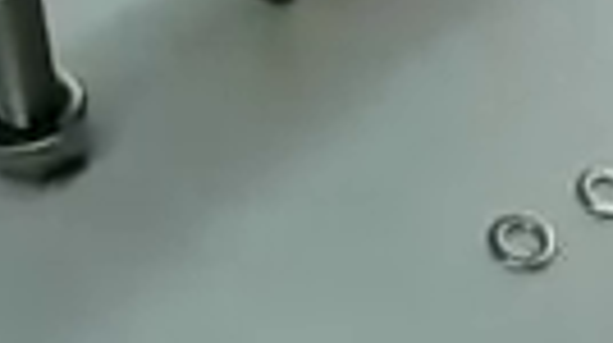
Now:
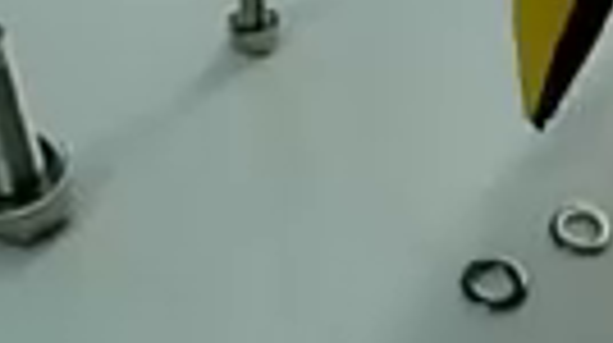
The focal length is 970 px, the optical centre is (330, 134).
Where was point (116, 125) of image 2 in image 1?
[137, 63]
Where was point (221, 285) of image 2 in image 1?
[242, 232]
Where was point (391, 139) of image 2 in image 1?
[416, 93]
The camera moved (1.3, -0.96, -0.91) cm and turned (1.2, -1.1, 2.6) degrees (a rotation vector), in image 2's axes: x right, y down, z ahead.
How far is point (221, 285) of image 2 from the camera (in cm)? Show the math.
Same point in image 1: (242, 232)
Lens distortion: small
Corrected for the turn = (242, 232) rotated by (-1.2, 1.1, -2.6) degrees = (266, 256)
Parallax in x = 266 − 221 = 45 px
Pixels from centre = 266 − 330 = -64 px
Depth = (focal length × move right − pixels from centre × move ahead) / parallax = (970 × 1.3 − (-64) × (-0.91)) / 45 = (1261 − 58.24) / 45 = 1202.76 / 45 = 26.7 cm
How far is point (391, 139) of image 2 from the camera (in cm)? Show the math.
Same point in image 1: (416, 93)
Lens distortion: small
Corrected for the turn = (416, 93) rotated by (-1.2, 1.1, -2.6) degrees = (433, 109)
Parallax in x = 433 − 391 = 42 px
Pixels from centre = 433 − 330 = 103 px
Depth = (focal length × move right − pixels from centre × move ahead) / parallax = (970 × 1.3 − 103 × (-0.91)) / 42 = (1261 − (-93.73)) / 42 = 1354.73 / 42 = 32.3 cm
